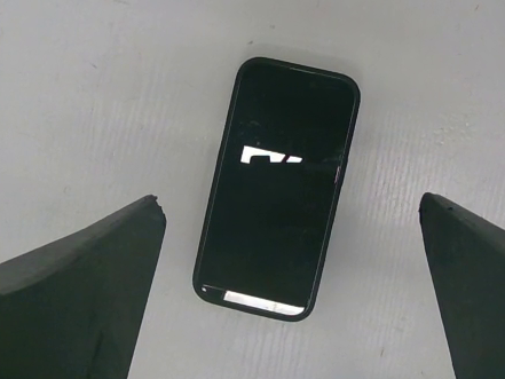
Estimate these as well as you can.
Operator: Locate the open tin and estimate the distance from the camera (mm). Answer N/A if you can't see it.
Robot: N/A
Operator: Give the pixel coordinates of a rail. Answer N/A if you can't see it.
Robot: N/A
